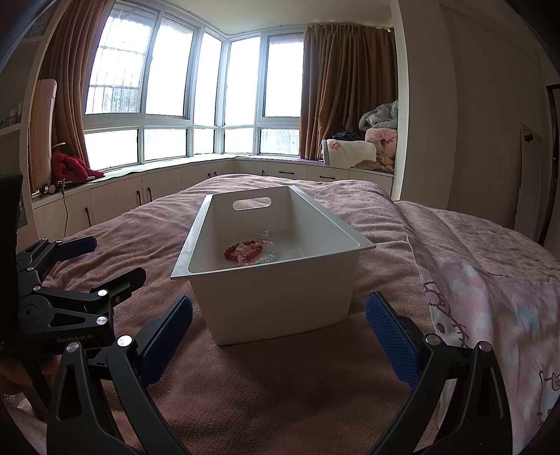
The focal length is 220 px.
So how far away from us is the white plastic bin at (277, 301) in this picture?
About 19 cm.

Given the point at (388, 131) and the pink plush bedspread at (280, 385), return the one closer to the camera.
The pink plush bedspread at (280, 385) sits closer.

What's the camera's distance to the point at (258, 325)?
It's about 20 cm away.

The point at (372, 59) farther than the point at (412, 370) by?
The gap is 148 cm.

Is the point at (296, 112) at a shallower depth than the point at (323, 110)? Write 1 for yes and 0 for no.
0

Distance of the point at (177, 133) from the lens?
Depth: 194 cm.

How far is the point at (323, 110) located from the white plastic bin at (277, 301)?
212 cm

